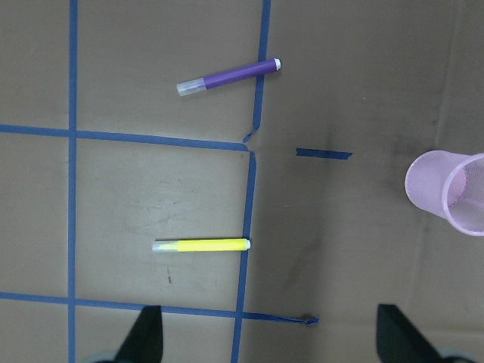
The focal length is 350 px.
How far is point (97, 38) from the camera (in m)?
0.443
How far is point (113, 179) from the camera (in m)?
0.472
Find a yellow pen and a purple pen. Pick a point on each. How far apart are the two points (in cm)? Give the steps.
Yellow pen: pixel (228, 243), depth ≈ 47.5 cm
Purple pen: pixel (269, 66), depth ≈ 43.8 cm
Difference in the image plane ≈ 23.6 cm
Depth difference = 47.5 - 43.8 = 3.7 cm
Straight-line distance = √(difference in the image plane² + depth difference²) = √(23.6² + 3.7²) = 23.9 cm
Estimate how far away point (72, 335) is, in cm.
50.9
